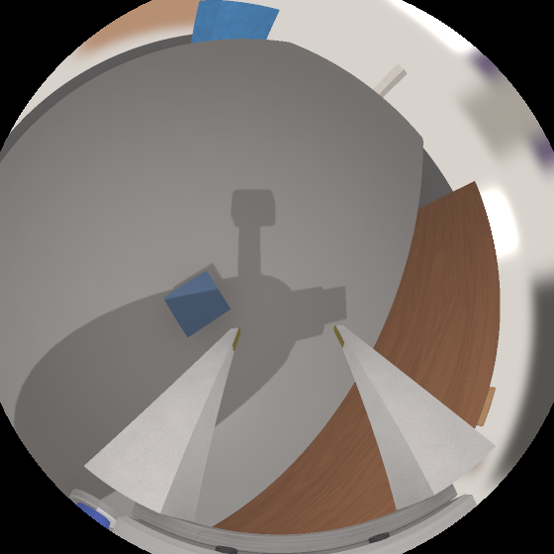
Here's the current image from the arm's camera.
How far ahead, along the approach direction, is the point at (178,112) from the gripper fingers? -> About 10.5 centimetres along the axis.
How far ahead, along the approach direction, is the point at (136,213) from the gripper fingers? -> About 3.3 centimetres along the axis.
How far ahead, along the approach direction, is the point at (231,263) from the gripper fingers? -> About 4.4 centimetres along the axis.
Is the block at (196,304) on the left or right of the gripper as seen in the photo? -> Left, no doubt.
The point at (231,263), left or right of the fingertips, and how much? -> Maybe 4.7 centimetres to the left.
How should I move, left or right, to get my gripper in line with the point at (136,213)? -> Left, no doubt.
